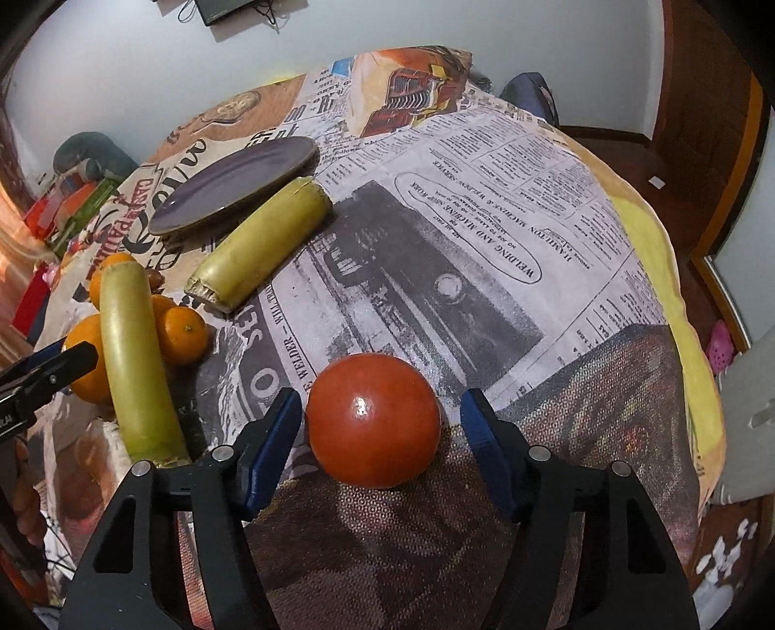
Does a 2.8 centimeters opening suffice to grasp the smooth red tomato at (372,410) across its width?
No
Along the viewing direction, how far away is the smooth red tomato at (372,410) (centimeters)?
8.6 centimeters
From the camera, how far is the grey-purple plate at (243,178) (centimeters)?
27.3 centimeters
